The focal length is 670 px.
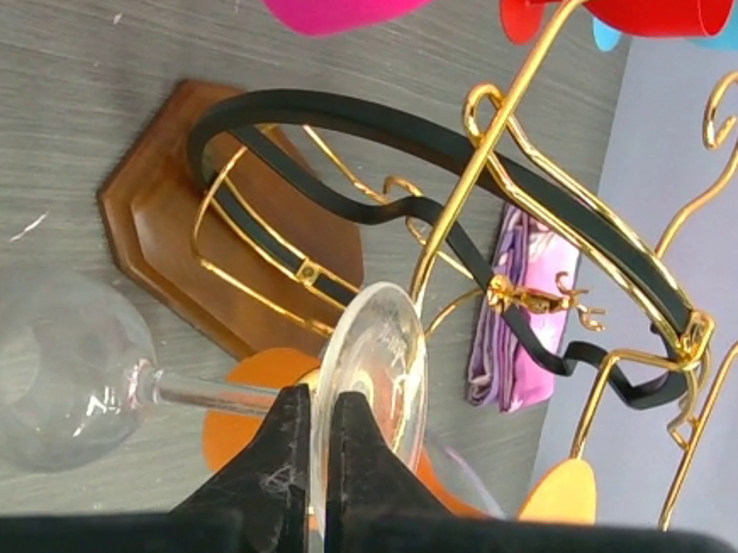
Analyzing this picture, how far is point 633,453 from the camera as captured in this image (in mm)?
860

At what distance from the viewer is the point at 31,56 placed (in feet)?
1.090

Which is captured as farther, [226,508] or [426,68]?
[426,68]

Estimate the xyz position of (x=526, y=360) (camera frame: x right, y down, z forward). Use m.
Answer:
(0.167, 0.090, 0.717)

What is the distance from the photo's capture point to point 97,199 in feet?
1.212

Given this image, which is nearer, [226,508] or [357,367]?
[226,508]

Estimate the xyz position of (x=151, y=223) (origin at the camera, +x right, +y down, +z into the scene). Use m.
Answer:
(-0.128, -0.031, 0.386)

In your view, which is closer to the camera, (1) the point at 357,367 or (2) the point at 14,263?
(1) the point at 357,367

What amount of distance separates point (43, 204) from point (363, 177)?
251 mm

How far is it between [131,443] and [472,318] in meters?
0.383

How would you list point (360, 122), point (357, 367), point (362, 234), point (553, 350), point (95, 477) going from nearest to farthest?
point (357, 367) → point (360, 122) → point (95, 477) → point (362, 234) → point (553, 350)

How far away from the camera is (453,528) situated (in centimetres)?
3.4

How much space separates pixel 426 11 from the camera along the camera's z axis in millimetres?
545

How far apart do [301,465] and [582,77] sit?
738 millimetres

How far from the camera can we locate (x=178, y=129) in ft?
1.284

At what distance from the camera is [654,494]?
0.844m

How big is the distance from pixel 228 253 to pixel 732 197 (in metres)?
0.632

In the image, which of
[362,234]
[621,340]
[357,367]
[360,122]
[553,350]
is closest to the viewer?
[357,367]

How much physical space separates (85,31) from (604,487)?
817 mm

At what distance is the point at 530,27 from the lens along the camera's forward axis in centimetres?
65.1

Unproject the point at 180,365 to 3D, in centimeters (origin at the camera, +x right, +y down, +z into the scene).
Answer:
(-12.7, 6.0, 43.6)

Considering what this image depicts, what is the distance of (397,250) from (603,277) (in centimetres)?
41.6

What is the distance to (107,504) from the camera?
16.33 inches
